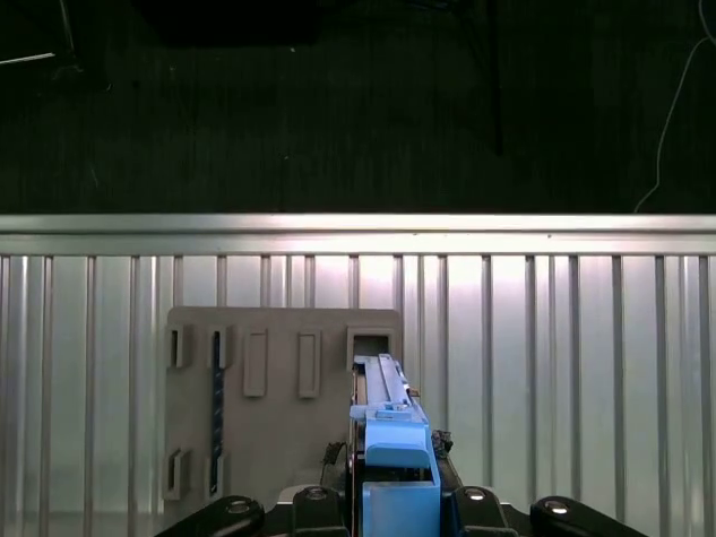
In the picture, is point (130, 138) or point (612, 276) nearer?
point (612, 276)

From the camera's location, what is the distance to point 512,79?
1.239 m

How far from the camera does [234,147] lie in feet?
4.016

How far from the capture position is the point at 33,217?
0.401 meters

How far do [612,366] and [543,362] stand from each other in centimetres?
6.3

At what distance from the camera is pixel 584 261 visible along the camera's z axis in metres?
0.404

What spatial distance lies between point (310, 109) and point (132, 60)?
1.679 ft

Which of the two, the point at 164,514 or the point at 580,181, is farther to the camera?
the point at 580,181

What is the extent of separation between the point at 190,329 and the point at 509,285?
28.3 centimetres

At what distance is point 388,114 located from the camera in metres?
1.229

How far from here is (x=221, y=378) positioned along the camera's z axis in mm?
380

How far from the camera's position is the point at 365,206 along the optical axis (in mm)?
1221

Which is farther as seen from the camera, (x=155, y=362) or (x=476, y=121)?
(x=476, y=121)

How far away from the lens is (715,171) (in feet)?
4.088

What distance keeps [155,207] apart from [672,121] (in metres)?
1.455

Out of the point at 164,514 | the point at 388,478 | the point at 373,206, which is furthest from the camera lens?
the point at 373,206

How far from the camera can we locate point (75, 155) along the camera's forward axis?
4.013ft

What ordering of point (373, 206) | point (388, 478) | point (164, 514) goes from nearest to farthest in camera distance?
point (388, 478), point (164, 514), point (373, 206)

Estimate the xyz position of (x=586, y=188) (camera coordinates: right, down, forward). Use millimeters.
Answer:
(630, -222, 1234)

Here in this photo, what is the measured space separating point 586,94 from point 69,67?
142.2cm

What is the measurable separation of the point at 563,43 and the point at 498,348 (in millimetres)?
1189

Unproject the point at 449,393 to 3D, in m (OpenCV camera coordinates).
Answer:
(0.082, 0.112, 0.398)

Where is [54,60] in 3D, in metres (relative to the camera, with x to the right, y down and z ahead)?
(-0.806, -0.554, 1.186)
